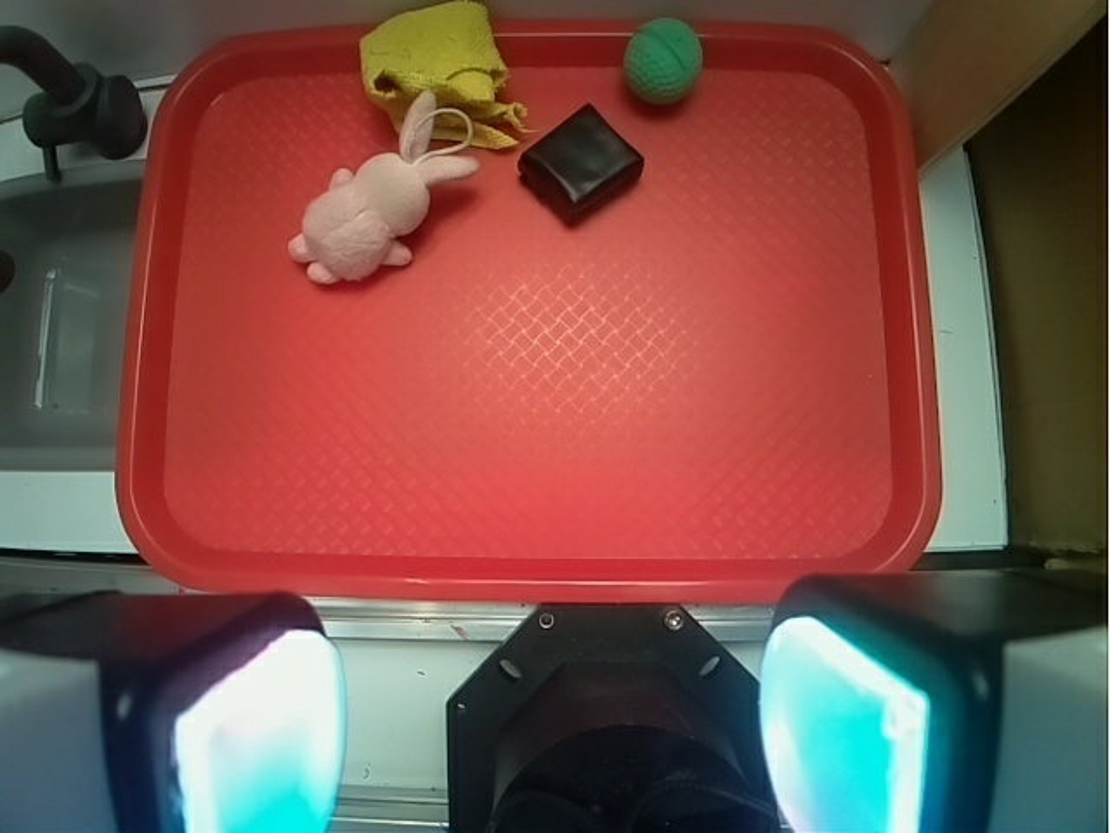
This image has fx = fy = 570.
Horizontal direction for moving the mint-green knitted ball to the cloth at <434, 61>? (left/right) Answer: Left.
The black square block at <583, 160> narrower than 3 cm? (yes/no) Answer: No.
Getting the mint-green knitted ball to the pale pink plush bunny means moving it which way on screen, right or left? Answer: Left.
